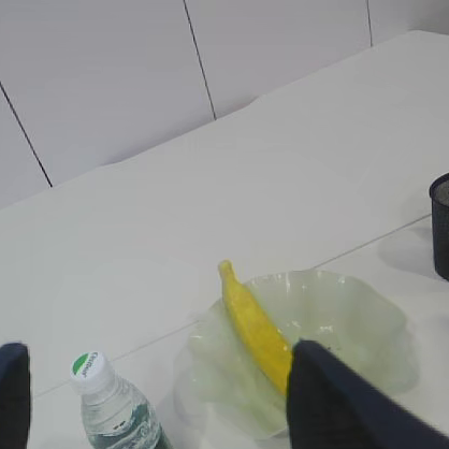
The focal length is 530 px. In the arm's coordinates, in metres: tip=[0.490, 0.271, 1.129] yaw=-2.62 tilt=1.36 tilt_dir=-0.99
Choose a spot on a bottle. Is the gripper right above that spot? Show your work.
Bottle: pixel (124, 432)
Where the gripper would land: below the image
Offset right in the image ≈ -0.098 m
Offset up in the image ≈ 0.188 m
Image right, in the arm's axes = (cos(yaw), sin(yaw)) = (cos(-2.62), sin(-2.62)) = (-0.867, -0.498)
Image up, in the arm's axes = (-sin(yaw), cos(yaw)) = (0.498, -0.867)
Move = offset right × image right + offset up × image up = -0.098 × (-0.867, -0.498) + 0.188 × (0.498, -0.867) = (0.179, -0.114) m
Target = tip + move = (0.490, 0.271) + (0.179, -0.114) = (0.669, 0.157) m
Length of the move = √(0.179² + (-0.114)²) = 0.212 m
Lined up (within 0.02 m)? 0.212 ≥ 0.02, so no
